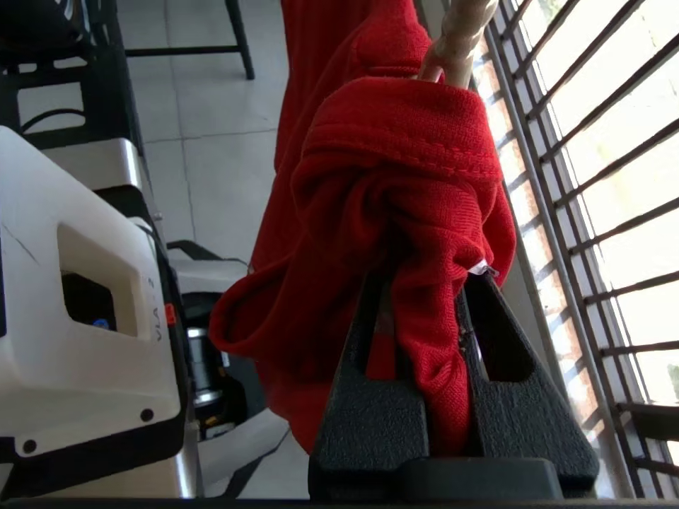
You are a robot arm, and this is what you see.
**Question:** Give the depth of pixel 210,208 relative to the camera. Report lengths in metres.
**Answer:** Depth: 1.52 m.

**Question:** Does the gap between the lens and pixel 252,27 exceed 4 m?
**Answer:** Nope.

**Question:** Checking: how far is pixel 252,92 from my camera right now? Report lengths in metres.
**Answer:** Pixel 252,92 sits about 1.66 m away.

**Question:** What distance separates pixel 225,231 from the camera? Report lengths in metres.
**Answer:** Estimated at 1.49 m.

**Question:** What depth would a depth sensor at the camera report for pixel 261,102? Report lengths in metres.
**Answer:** That's 1.64 m.

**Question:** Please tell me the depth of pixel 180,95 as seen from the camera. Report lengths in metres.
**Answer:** Roughly 1.66 m from the viewpoint.

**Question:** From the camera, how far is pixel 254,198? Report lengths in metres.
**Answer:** Depth: 1.53 m.

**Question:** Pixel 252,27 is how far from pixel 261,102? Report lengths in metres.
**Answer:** That's roughly 0.34 m.

